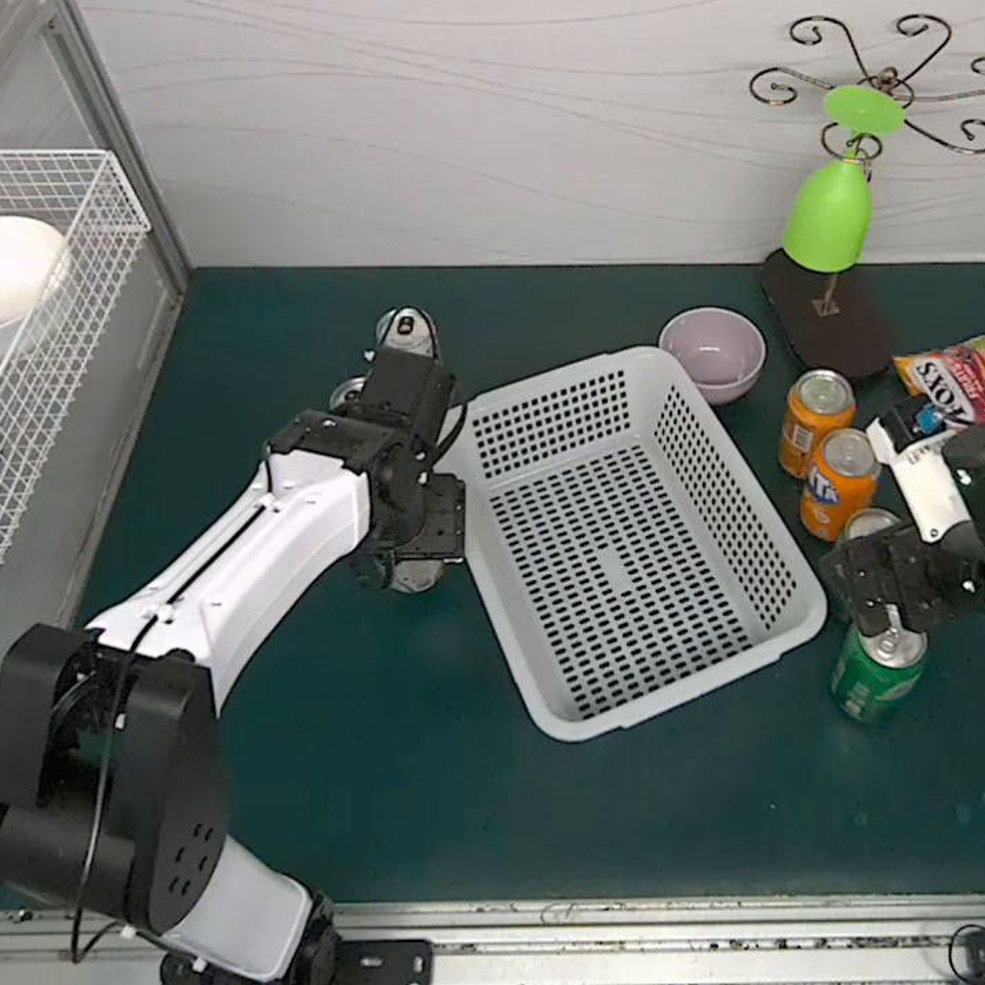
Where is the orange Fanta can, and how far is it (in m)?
(816, 401), 0.993 m
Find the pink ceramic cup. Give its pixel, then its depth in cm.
(725, 351), 113.0 cm
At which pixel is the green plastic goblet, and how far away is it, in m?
(823, 230), 1.006 m
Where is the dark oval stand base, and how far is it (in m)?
(825, 321), 1.186 m
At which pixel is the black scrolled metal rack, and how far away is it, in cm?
(876, 102), 95.1 cm
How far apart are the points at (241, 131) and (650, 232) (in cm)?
48.4
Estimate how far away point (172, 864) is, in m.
0.446
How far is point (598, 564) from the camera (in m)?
0.982
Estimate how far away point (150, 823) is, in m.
0.438
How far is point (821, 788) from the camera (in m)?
0.868
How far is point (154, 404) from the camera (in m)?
1.123
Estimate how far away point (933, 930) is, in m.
0.802
